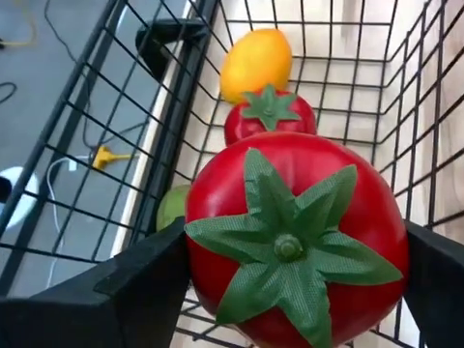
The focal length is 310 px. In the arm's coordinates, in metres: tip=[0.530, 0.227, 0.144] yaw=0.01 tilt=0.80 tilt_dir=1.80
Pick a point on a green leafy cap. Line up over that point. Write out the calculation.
Green leafy cap: at (296, 237)
Spot straight below the gripper: (292, 231)
Offset right in the picture: about 0.005 m
Offset up in the picture: about -0.010 m
Picture right, in the arm's axes = (cos(yaw), sin(yaw)) = (cos(0.01), sin(0.01)) = (1.000, 0.010)
Picture up, in the arm's axes = (-sin(yaw), cos(yaw)) = (-0.010, 1.000)
Move = offset right * picture right + offset up * picture up = 0.005 * (1.000, 0.010) + (-0.010) * (-0.010, 1.000) = (0.005, -0.010) m
New position = tip + move = (0.530, 0.227) + (0.005, -0.010) = (0.535, 0.217) m
Length of the move = sqrt(0.005^2 + (-0.010)^2) = 0.011 m
Lined up to begin with (within 0.02 m)? 0.011 < 0.02, so yes
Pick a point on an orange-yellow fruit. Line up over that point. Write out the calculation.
Orange-yellow fruit: at (256, 59)
Spot straight below the gripper: (292, 231)
Offset right in the picture: about -0.033 m
Offset up in the picture: about 0.160 m
Picture right, in the arm's axes = (cos(yaw), sin(yaw)) = (cos(0.01), sin(0.01)) = (1.000, 0.010)
Picture up, in the arm's axes = (-sin(yaw), cos(yaw)) = (-0.010, 1.000)
Move = offset right * picture right + offset up * picture up = -0.033 * (1.000, 0.010) + 0.160 * (-0.010, 1.000) = (-0.035, 0.160) m
New position = tip + move = (0.530, 0.227) + (-0.035, 0.160) = (0.495, 0.387) m
Length of the move = sqrt((-0.035)^2 + 0.160^2) = 0.164 m
Lined up to begin with (within 0.02 m)? 0.164 >= 0.02, so no
